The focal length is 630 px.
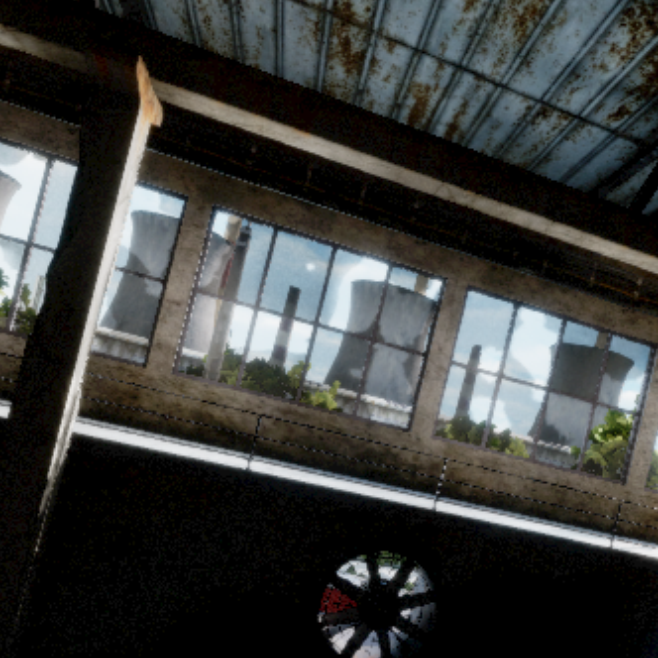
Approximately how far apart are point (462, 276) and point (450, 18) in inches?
155

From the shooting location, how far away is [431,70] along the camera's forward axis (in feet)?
29.0

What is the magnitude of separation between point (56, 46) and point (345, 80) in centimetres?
373

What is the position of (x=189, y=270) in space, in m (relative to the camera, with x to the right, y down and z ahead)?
(-1.97, -0.75, 10.33)

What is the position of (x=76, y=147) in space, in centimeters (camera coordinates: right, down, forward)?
(-343, -241, 1045)

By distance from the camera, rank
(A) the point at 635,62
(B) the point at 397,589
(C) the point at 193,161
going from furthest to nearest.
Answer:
(C) the point at 193,161, (B) the point at 397,589, (A) the point at 635,62

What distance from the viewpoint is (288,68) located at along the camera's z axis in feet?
32.7

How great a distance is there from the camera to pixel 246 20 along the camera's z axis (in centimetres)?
924

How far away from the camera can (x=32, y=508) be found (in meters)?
6.79

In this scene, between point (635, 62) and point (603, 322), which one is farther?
point (603, 322)

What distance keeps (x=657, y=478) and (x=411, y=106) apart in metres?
23.9

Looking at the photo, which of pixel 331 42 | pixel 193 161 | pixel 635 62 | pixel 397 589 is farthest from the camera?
pixel 193 161

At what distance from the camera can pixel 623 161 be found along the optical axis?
9232 mm

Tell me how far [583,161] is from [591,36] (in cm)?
264

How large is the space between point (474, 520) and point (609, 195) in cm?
598

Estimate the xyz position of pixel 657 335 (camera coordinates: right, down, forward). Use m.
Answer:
(5.91, 0.10, 10.75)

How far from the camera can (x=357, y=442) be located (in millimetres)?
10131

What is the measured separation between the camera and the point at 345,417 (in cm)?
1024

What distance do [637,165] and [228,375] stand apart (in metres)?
17.9

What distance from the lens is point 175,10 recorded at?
378 inches

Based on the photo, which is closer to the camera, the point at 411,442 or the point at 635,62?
the point at 635,62

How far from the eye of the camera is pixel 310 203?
10583 mm
